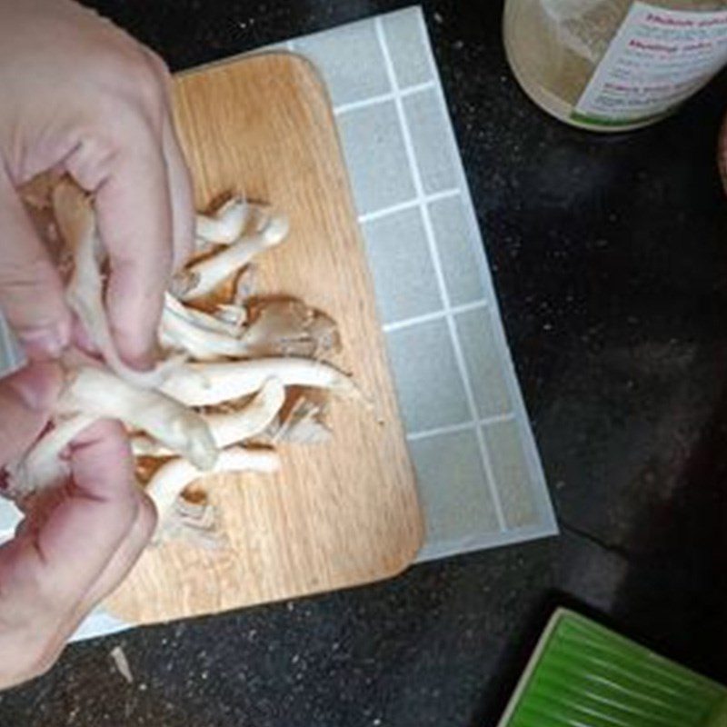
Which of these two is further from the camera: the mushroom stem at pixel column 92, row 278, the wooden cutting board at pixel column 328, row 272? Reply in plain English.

Given the mushroom stem at pixel column 92, row 278 and the wooden cutting board at pixel column 328, row 272, the farther one from the lens is the wooden cutting board.

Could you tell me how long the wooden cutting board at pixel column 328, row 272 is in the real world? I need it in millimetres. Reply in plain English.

The physical length of the wooden cutting board at pixel column 328, row 272 comes to roughly 208 mm.

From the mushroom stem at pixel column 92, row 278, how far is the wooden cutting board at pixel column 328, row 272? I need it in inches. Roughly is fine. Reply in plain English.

The segment joining the mushroom stem at pixel column 92, row 278 and the wooden cutting board at pixel column 328, row 272 has a length of 5 in.

